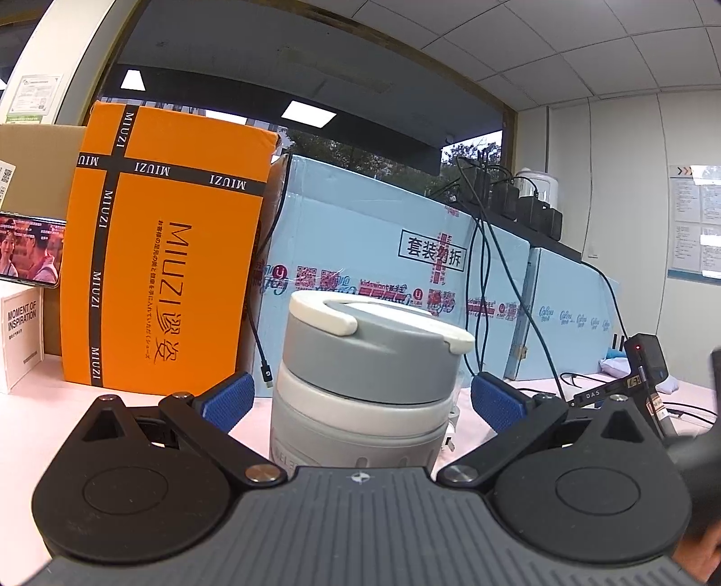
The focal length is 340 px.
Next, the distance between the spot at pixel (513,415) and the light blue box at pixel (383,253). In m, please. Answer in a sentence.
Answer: That's roughly 0.3 m.
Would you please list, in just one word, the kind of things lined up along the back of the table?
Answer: Boxes
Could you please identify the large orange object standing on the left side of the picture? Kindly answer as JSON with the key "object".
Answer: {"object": "box"}
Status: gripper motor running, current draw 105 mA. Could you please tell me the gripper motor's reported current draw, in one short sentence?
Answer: The gripper motor's current draw is 105 mA.
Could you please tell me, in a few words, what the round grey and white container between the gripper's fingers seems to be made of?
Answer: Apparently plastic
